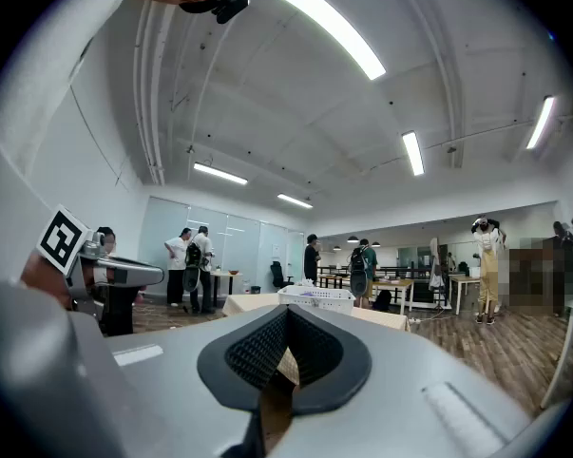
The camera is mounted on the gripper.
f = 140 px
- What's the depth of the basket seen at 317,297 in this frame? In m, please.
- Somewhere near 0.561 meters.
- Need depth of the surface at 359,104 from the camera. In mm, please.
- Roughly 1864 millimeters.
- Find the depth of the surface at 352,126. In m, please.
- 2.363 meters, roughly.
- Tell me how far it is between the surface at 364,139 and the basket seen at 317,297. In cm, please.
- I get 340.8 centimeters.
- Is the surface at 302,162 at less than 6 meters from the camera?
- Yep.
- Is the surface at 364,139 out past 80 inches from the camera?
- Yep.
